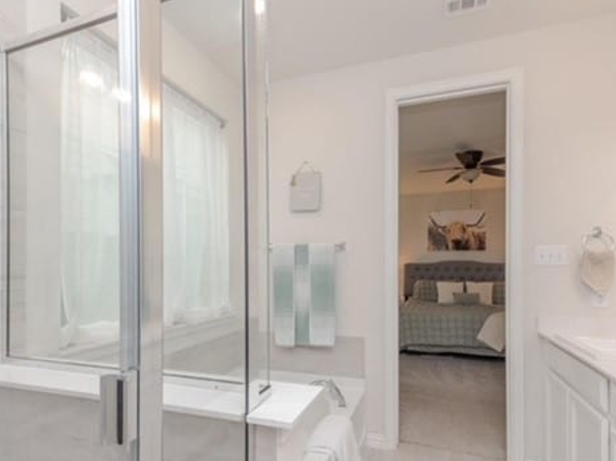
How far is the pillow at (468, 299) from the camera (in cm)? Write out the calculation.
Opposite edges: (453, 298), (480, 298)
Physical size ≈ 34.3 cm
Size in pixels = 480 - 453 = 27 px
Focal length ≈ 350 px
Distance = focal length · physical size / size in pixels = 350 · 34.3 / 27 = 444.6 cm
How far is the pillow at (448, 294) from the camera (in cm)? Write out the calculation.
Opposite edges: (436, 288), (464, 288)
Physical size ≈ 35.8 cm
Size in pixels = 464 - 436 = 28 px
Distance = focal length · physical size / size in pixels = 350 · 35.8 / 28 = 447.5 cm
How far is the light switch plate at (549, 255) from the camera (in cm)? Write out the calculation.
Opposite edges: (534, 255), (569, 255)
Physical size ≈ 17.3 cm
Size in pixels = 569 - 534 = 35 px
Distance = focal length · physical size / size in pixels = 350 · 17.3 / 35 = 173.0 cm
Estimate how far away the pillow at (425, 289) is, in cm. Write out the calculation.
Opposite edges: (412, 292), (438, 292)
Physical size ≈ 35.3 cm
Size in pixels = 438 - 412 = 26 px
Distance = focal length · physical size / size in pixels = 350 · 35.3 / 26 = 475.2 cm
